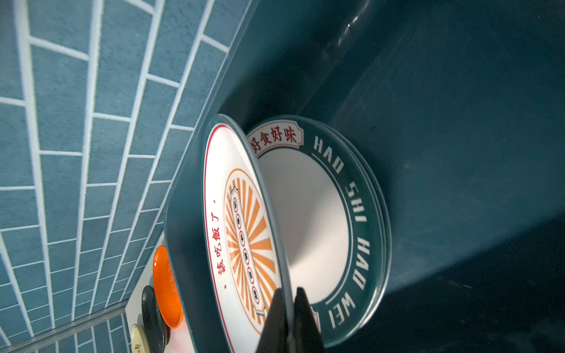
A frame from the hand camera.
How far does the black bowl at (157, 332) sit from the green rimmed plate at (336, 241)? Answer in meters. 0.567 m
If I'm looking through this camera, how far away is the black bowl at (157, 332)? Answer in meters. 0.479 m
